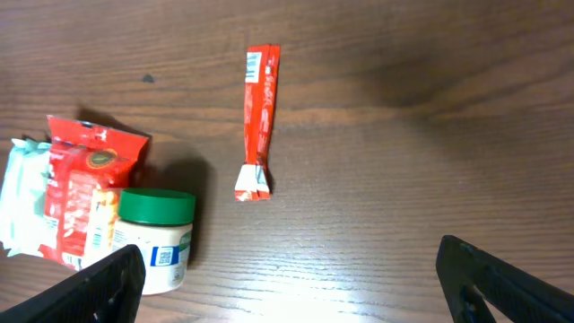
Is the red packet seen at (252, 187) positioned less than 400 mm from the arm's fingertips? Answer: Yes
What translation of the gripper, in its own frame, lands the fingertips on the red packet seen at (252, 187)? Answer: Left by 31 mm, then down by 65 mm, then forward by 165 mm
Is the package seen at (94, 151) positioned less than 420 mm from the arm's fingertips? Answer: Yes
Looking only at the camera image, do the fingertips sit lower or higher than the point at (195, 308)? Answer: Higher
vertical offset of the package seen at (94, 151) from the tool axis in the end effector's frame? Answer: Down by 47 mm
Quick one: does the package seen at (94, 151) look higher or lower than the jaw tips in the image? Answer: Higher
